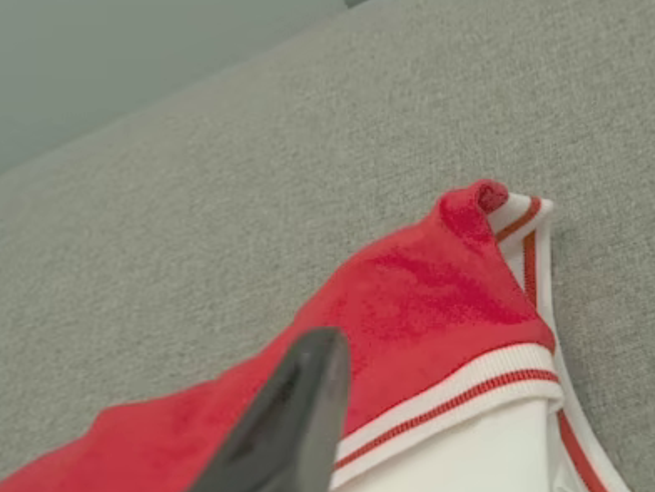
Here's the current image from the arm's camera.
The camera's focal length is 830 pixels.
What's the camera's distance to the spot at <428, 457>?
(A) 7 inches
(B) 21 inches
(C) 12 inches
A
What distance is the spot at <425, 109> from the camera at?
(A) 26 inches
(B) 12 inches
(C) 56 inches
B
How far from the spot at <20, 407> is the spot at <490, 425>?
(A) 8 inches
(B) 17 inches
A
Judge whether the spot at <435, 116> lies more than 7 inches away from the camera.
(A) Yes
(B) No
A
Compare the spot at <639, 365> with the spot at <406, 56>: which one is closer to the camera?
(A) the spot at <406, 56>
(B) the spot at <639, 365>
B
